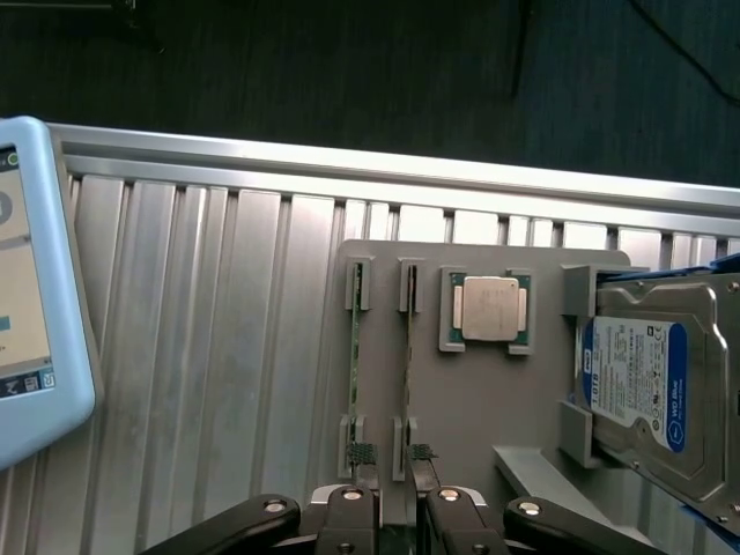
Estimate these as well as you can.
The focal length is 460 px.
> Do you know how wide the silver processor chip seen at (489, 297) is?
~1.5in.
> Let me know the depth of the grey parts tray seen at (487, 396).
~12.5in.
